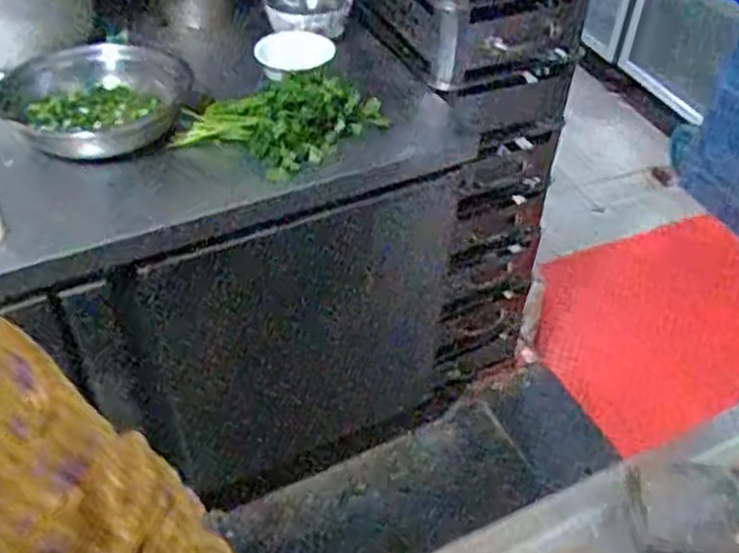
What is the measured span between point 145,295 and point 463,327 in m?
0.723

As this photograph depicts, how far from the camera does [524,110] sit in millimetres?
1278

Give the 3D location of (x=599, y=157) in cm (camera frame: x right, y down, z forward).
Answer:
(74.6, -38.5, 253.8)

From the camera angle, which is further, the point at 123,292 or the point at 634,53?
the point at 634,53

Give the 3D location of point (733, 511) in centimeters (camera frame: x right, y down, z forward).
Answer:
(31.5, 20.3, 67.8)

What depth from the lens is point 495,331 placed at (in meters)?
1.665

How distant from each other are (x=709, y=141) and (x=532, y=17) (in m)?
1.403

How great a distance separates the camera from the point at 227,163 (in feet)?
3.495

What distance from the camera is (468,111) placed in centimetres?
123.3

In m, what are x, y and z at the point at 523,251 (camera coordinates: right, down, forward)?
(0.299, -0.048, 1.519)

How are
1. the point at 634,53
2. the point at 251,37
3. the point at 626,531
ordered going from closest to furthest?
the point at 626,531, the point at 251,37, the point at 634,53

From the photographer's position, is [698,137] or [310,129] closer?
[310,129]

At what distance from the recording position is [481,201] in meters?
1.407

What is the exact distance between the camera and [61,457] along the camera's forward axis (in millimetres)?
316

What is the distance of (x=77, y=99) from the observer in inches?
44.09

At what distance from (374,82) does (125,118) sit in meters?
0.402

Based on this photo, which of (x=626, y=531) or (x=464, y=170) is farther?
(x=464, y=170)

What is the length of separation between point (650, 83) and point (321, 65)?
1.460 metres

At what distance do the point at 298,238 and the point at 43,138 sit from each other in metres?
0.369

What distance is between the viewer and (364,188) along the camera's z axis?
3.522ft

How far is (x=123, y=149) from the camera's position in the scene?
3.554 feet

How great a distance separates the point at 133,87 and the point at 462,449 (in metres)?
1.005

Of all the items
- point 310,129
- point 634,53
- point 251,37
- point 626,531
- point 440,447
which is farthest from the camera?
point 634,53
